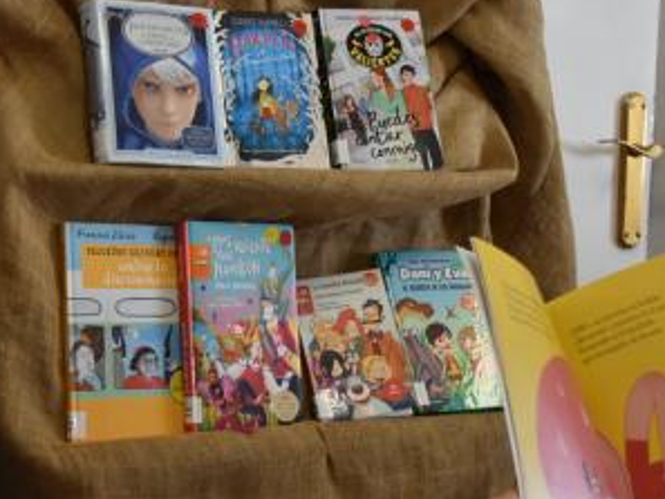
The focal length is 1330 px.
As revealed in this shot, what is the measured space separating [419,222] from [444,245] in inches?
1.7

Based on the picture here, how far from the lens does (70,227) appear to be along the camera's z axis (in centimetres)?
134

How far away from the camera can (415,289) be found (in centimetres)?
157

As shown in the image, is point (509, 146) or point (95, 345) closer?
point (95, 345)

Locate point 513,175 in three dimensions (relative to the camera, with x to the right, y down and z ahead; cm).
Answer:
(21, -9, 158)

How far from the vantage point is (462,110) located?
1624mm

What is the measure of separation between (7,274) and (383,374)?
18.2 inches

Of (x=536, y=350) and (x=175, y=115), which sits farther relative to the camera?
(x=175, y=115)

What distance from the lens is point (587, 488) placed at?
3.11 feet

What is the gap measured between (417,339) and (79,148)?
1.50 feet

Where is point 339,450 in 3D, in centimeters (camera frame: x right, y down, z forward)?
(1, 22, 143)

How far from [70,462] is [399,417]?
1.32ft

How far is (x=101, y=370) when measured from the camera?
134cm

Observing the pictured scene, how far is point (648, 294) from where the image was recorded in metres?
1.00

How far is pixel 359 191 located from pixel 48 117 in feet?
1.13

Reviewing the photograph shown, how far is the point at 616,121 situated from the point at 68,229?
3.12 ft

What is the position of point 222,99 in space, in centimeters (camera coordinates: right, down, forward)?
(-12, -16, 143)

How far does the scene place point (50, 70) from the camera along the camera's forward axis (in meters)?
1.35

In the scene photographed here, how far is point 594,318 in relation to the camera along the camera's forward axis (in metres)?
1.02

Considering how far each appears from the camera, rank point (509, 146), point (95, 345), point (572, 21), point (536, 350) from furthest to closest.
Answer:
point (572, 21), point (509, 146), point (95, 345), point (536, 350)

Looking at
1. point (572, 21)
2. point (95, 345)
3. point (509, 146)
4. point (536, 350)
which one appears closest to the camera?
point (536, 350)

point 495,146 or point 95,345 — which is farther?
point 495,146

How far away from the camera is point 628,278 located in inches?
40.0
